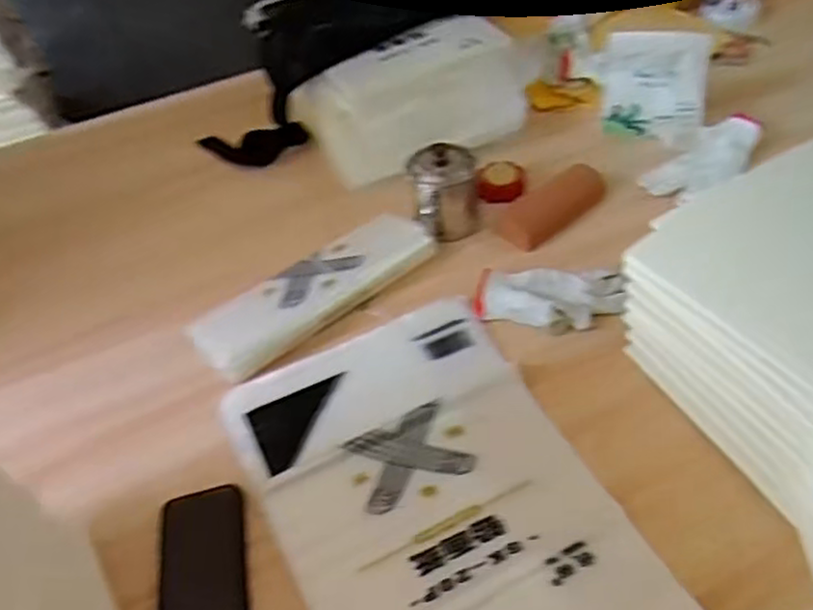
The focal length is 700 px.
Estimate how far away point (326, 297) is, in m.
0.806
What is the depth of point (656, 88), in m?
0.973
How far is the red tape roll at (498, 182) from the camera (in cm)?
97.6
